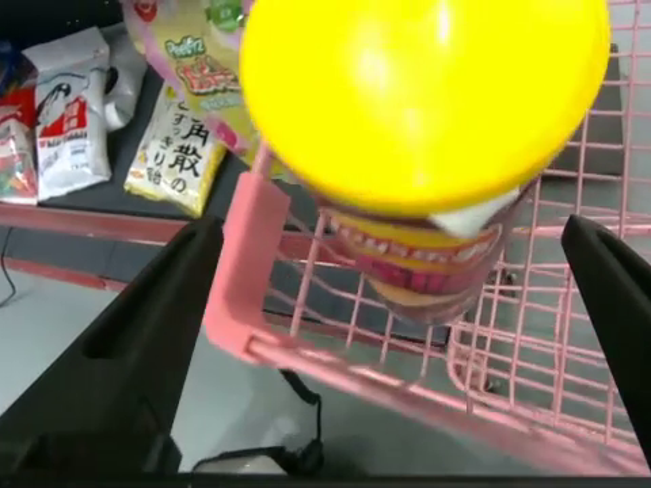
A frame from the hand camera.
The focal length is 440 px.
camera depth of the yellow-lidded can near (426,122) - 7 cm
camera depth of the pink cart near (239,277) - 20 cm
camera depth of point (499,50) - 7 cm
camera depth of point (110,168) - 61 cm
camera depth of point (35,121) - 63 cm
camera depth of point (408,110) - 8 cm
